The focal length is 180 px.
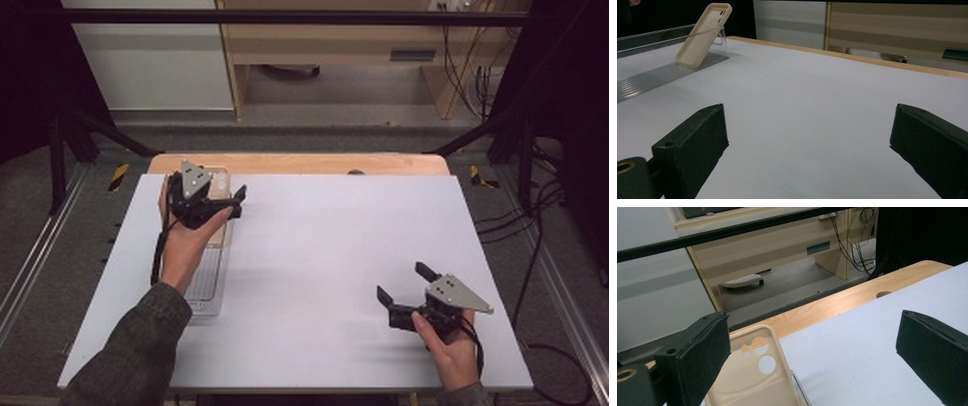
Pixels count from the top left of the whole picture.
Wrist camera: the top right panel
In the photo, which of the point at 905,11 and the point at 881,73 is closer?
the point at 881,73

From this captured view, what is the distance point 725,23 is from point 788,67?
1.20 meters

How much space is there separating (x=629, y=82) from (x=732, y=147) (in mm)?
285

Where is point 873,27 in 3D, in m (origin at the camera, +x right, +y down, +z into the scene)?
(0.592, -0.517, 1.293)

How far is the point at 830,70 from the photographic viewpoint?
371 mm

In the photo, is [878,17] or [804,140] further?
[878,17]

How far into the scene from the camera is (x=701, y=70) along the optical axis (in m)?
0.39

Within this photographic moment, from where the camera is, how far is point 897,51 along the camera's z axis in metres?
1.30

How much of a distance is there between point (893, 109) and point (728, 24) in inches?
55.47

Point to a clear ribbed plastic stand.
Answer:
(654, 78)

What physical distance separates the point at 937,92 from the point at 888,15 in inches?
45.34

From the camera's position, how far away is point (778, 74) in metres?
0.36

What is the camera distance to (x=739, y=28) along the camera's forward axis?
1462mm

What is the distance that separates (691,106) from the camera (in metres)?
0.27

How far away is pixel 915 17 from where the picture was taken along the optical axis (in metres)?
1.14

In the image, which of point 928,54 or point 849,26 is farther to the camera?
point 849,26

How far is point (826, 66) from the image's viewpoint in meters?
0.39

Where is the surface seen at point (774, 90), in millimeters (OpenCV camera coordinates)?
(-30, -14, 305)
